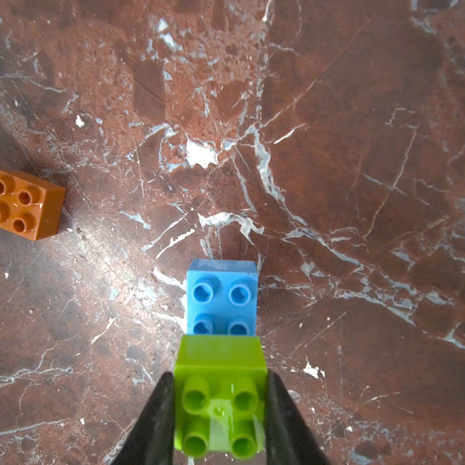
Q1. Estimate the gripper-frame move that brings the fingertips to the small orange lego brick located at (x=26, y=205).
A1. left 4.4 inches / up 1.3 inches / forward 3.1 inches

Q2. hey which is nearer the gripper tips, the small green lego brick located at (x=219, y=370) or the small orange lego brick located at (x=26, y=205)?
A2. the small green lego brick

